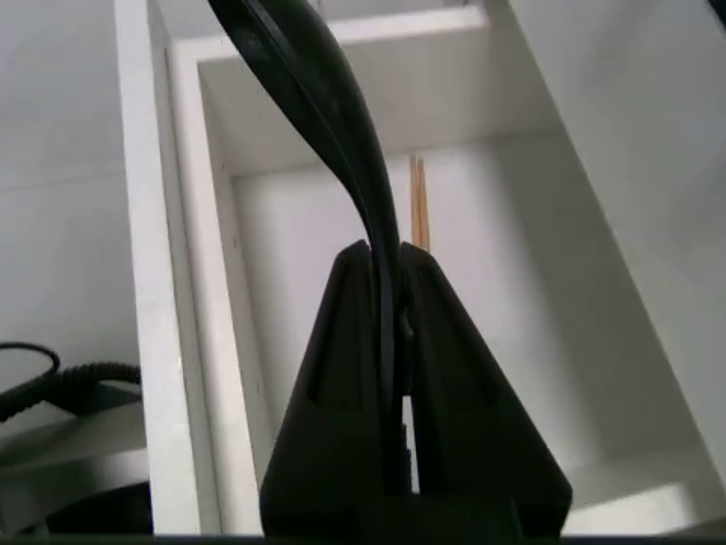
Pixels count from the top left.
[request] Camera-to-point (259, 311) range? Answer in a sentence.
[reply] Along the camera's viewing axis, point (259, 311) is 39.2 cm out.
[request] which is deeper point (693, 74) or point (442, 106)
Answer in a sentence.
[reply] Between point (693, 74) and point (442, 106), the more distant from the lens is point (442, 106).
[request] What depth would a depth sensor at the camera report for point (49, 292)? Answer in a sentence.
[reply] Point (49, 292) lies at roughly 77.7 cm from the camera.
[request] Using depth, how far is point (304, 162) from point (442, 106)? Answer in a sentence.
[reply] Between point (304, 162) and point (442, 106), the distance is 12.3 cm.
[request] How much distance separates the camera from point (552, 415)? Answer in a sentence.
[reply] The range from the camera to point (552, 415) is 37.3 cm.
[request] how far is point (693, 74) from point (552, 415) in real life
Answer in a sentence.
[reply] Measured in 3D, the distance from point (552, 415) to point (693, 74) is 26.8 cm.
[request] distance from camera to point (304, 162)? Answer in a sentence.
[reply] Point (304, 162) has a depth from the camera of 42.1 cm.
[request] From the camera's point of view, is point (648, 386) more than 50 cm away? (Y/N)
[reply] N
